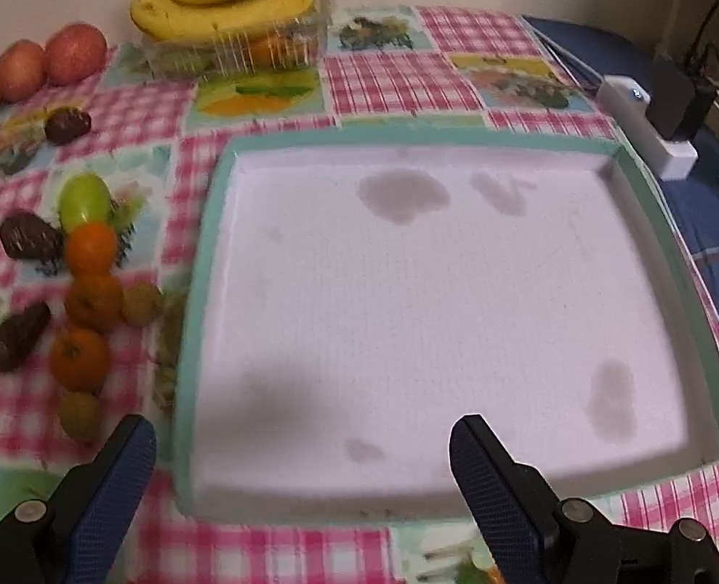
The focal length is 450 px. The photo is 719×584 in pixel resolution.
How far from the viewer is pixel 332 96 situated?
33.6cm

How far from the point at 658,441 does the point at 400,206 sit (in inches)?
8.32

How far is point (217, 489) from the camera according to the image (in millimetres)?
185

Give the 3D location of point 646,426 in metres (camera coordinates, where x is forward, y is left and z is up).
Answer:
(0.203, -0.163, -0.072)

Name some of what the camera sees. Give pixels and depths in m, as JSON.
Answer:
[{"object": "tray", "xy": [653, 211], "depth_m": 0.256}]

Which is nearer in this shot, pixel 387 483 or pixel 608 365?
pixel 387 483

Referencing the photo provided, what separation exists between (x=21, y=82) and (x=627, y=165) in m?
0.606

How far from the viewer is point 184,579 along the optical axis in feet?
0.530

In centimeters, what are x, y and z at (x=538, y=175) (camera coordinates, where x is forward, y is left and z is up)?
(29.6, -13.0, 8.3)

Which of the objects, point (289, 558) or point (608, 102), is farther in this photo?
point (608, 102)

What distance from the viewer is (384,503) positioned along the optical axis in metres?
0.186

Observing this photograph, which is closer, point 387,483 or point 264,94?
point 387,483

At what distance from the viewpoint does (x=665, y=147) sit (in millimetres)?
300

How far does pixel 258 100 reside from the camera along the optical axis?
13.22 inches

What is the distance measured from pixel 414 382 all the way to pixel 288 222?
123 mm

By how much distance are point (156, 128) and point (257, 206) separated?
13.4 cm

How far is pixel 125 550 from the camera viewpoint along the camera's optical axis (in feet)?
0.545

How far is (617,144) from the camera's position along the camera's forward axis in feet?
0.919
